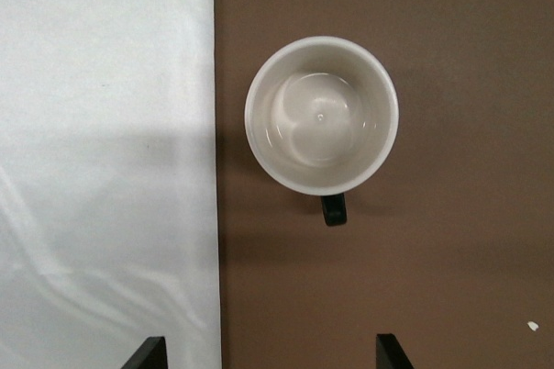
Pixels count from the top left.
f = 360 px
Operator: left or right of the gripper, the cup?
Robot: Right.
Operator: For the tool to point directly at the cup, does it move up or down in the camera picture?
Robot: Up.
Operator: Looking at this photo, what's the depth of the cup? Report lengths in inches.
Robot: About 11.7 inches.
